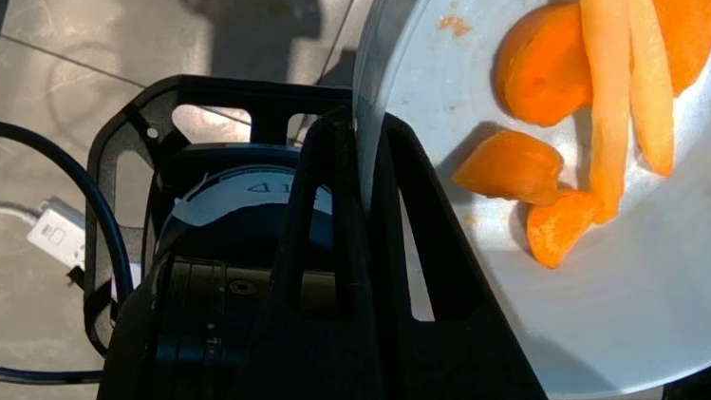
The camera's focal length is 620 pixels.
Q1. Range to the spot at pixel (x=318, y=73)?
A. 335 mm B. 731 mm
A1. B

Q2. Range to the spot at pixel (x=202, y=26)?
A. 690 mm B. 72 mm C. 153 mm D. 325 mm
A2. A

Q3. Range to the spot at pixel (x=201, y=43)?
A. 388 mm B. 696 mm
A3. B

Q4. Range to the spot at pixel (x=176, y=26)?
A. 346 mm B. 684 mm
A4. B

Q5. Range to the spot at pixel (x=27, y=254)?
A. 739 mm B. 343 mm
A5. A

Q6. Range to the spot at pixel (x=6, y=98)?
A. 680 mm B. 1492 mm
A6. A

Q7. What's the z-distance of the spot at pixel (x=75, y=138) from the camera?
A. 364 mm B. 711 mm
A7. B

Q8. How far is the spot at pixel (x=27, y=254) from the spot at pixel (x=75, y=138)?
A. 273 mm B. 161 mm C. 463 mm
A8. B

